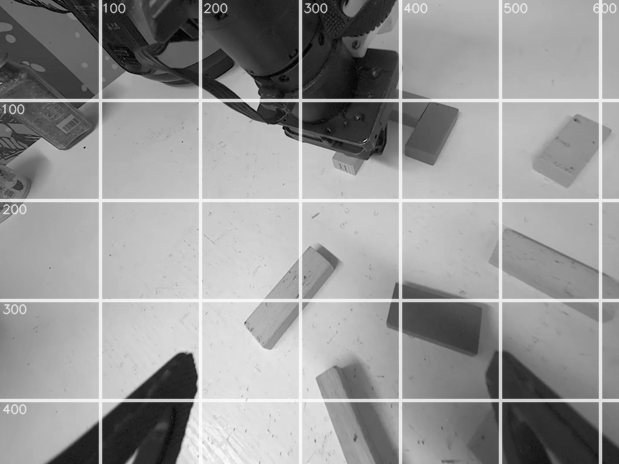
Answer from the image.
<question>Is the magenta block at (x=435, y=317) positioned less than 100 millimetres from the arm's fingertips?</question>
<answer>No</answer>
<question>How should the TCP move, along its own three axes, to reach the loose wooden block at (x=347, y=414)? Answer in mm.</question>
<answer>right by 2; down by 100; forward by 43</answer>
